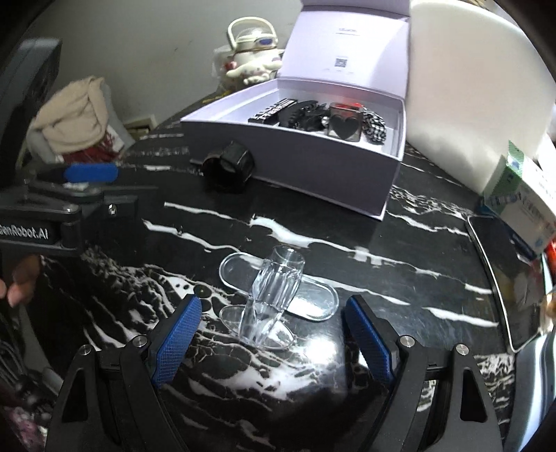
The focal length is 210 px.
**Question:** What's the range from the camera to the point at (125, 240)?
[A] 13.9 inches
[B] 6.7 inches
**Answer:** B

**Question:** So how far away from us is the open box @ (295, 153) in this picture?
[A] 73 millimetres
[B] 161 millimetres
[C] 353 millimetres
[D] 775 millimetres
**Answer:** B

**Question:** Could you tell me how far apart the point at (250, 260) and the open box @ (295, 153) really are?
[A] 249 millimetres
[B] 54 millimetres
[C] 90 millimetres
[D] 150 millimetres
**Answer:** C

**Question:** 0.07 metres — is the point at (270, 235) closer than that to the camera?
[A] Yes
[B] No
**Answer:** B

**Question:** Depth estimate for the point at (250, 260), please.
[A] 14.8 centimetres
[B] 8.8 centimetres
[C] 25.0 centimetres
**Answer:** A

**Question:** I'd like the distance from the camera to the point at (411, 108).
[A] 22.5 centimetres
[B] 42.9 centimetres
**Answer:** A

